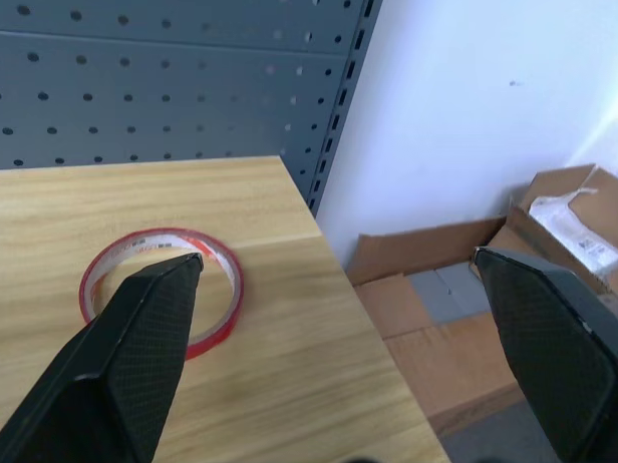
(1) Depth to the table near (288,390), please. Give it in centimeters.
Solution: 20.7 cm
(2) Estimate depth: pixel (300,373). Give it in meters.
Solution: 0.215 m
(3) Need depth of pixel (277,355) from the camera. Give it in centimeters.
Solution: 21.9 cm
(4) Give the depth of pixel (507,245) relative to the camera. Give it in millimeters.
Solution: 874 mm
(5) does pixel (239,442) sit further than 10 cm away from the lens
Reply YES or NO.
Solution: YES
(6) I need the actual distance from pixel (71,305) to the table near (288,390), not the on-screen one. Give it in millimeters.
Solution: 125 mm
